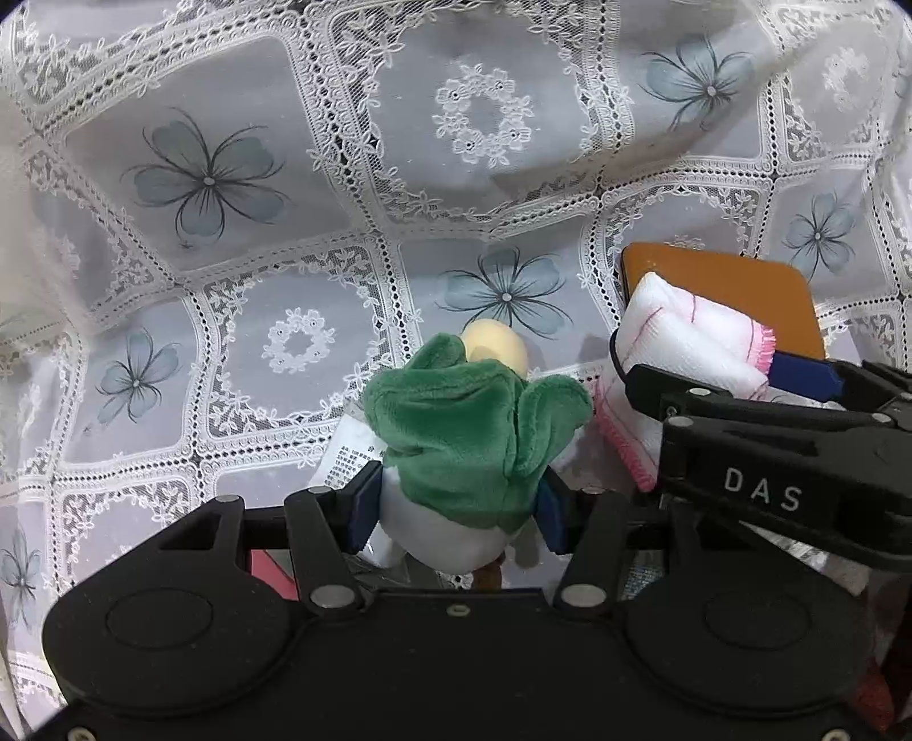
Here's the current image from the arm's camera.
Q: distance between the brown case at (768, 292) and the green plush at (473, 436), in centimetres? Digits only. 22.9
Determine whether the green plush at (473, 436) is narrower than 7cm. Yes.
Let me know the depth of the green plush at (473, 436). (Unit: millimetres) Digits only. 111
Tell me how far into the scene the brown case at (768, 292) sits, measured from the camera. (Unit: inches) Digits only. 8.5
